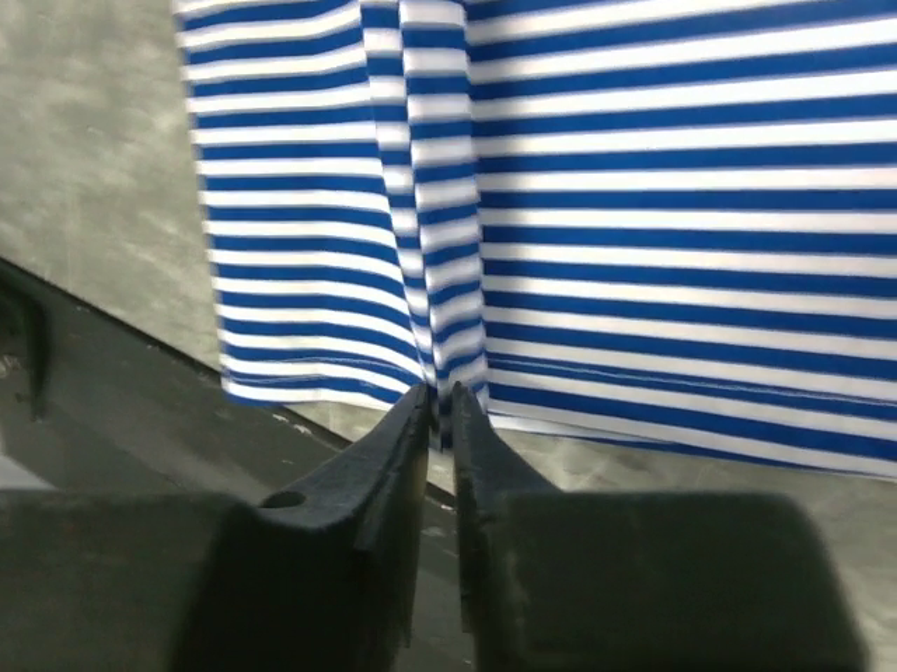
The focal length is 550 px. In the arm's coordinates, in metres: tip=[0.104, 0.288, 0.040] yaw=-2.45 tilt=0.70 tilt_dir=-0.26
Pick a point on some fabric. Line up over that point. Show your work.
Fabric: at (606, 213)
Where the gripper would land: (443, 398)
Offset right in the image ~ 0.035 m
Offset up in the image ~ 0.049 m
Image right, in the arm's axes = (cos(yaw), sin(yaw)) = (cos(-2.45), sin(-2.45)) = (-0.770, -0.638)
Image up, in the arm's axes = (-sin(yaw), cos(yaw)) = (0.638, -0.770)
Move = offset right * image right + offset up * image up = 0.035 * (-0.770, -0.638) + 0.049 * (0.638, -0.770) = (0.004, -0.060) m
New position = tip + move = (0.104, 0.288) + (0.004, -0.060) = (0.108, 0.228) m
Distance to move = sqrt(0.004**2 + (-0.060)**2) = 0.060 m
Lined up to begin with (within 0.02 m)? 0.060 >= 0.02, so no
